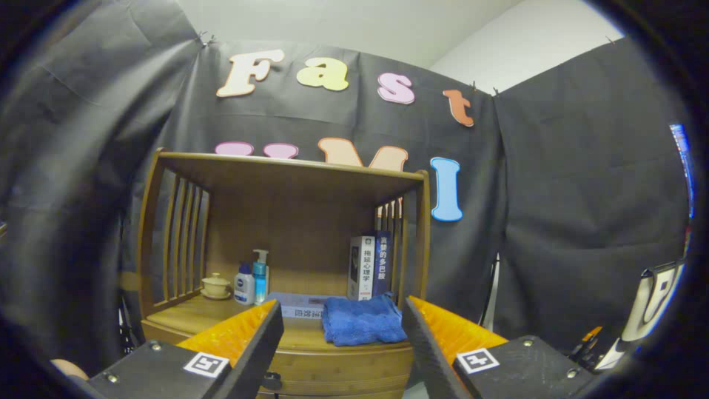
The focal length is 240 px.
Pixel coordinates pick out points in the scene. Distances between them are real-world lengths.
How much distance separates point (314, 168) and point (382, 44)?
1.892 m

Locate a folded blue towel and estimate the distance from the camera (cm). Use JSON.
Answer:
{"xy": [363, 320], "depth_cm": 40.9}

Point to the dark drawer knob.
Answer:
(271, 380)

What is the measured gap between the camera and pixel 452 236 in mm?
960

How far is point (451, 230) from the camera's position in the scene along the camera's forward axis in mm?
969

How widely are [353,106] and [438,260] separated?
33.46 inches

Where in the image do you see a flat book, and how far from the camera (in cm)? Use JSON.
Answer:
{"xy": [302, 303], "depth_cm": 57.9}

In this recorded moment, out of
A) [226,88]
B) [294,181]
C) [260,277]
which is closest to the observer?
[294,181]

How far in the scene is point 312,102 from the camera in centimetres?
99.3

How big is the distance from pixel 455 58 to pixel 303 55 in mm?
1386

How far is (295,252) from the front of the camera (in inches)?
28.63

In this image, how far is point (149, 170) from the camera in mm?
654

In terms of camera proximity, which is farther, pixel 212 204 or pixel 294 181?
pixel 212 204

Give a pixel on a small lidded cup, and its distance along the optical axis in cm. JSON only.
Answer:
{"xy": [216, 284], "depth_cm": 55.3}

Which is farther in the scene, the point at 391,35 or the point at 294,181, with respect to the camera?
the point at 391,35

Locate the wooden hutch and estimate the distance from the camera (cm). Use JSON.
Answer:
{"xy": [291, 172], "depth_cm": 48.2}

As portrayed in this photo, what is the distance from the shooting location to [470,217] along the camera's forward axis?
998mm

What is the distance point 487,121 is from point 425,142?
51.9 centimetres

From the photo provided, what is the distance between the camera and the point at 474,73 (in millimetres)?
1418

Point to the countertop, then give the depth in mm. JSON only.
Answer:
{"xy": [191, 316], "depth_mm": 391}

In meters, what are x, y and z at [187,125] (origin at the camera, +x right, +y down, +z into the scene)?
(-0.700, -0.373, 0.803)

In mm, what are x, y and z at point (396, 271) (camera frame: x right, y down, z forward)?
(103, 199, 561)

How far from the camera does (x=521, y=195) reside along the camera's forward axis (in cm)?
99.2
